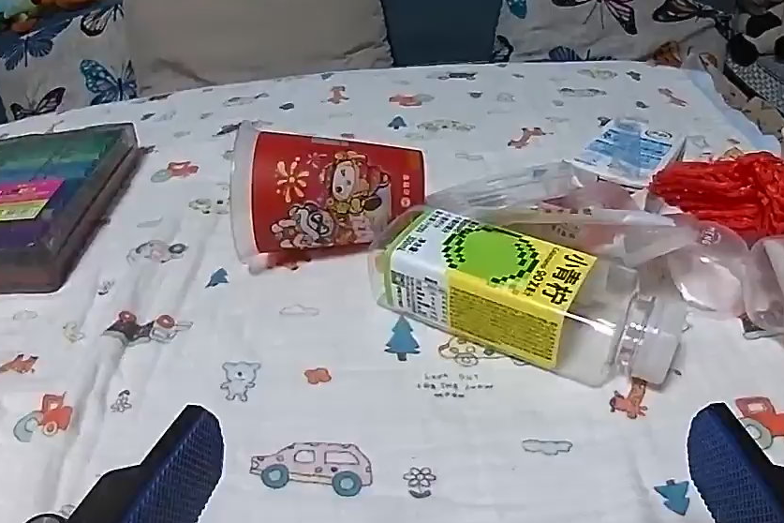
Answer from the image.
Turn this photo 90° to the right: does the bottle at (563, 310) end up above or below the red cartoon-printed cup?
Answer:
below
After a horizontal flip of the picture, would the bottle at (563, 310) sit further to the right or left than the red cartoon-printed cup?
Answer:
left
If you pan a magnifier downward starting at the photo's top edge, which of the bottle at (563, 310) or the red cartoon-printed cup does it pass over first?
Answer:
the red cartoon-printed cup
Trimming the picture strip by strip from its top, does the red cartoon-printed cup survive longer than the bottle at (563, 310)?
Answer:
no
